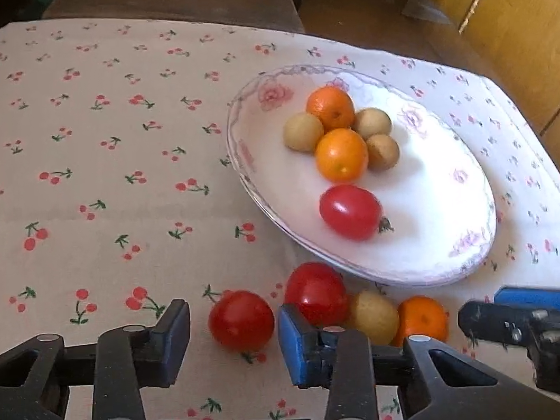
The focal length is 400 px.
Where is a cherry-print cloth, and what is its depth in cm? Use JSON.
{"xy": [67, 190], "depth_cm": 20.9}
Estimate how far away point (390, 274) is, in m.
0.190
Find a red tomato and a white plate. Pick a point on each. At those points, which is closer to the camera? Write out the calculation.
Red tomato: at (240, 317), depth ≈ 16.6 cm
White plate: at (437, 200), depth ≈ 25.3 cm
Comparison: 16.6 < 25.3
Closer: red tomato
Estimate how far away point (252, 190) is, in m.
0.193
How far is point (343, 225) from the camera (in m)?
0.208
